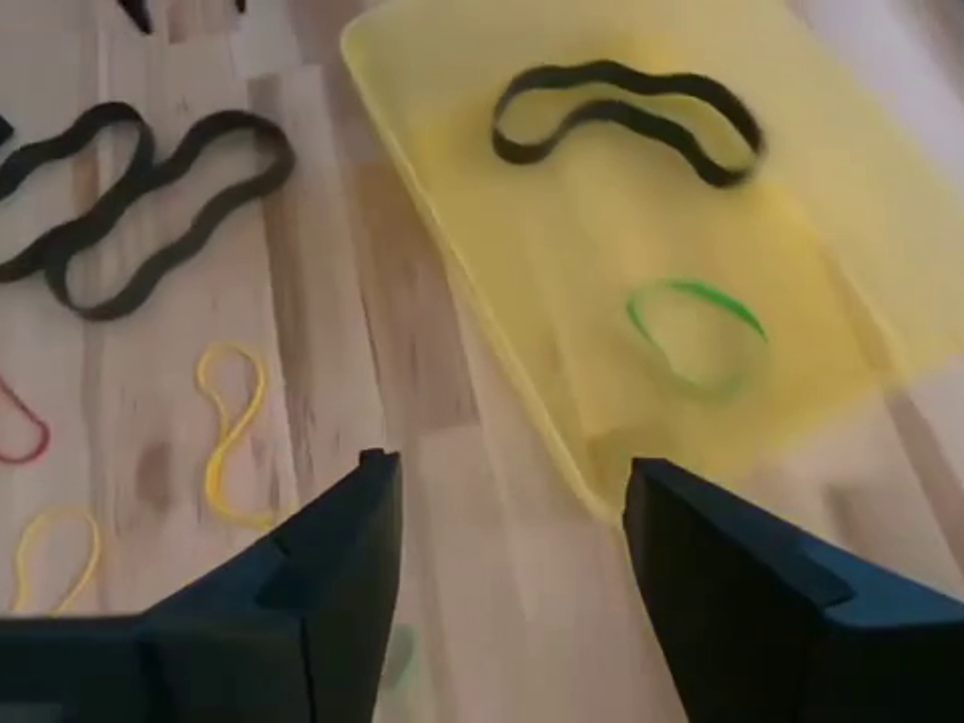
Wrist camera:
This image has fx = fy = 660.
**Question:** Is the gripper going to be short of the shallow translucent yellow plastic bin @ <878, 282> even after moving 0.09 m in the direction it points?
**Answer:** Yes

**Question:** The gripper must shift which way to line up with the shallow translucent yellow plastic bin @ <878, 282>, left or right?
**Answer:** Right

